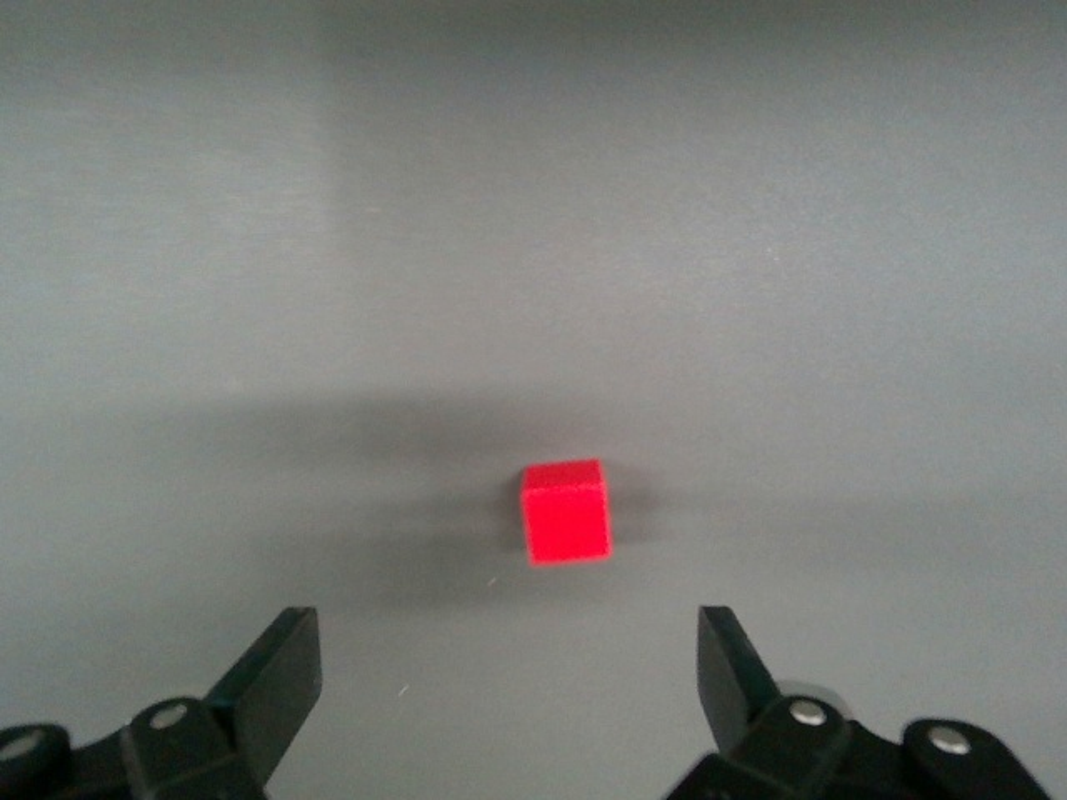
narrower than 0.6 inches, the red cube located at [564, 495]?

No.

How far is the red cube located at [564, 495] from where the picture was taken? I need it in inches. Roughly is fine.

11 inches.

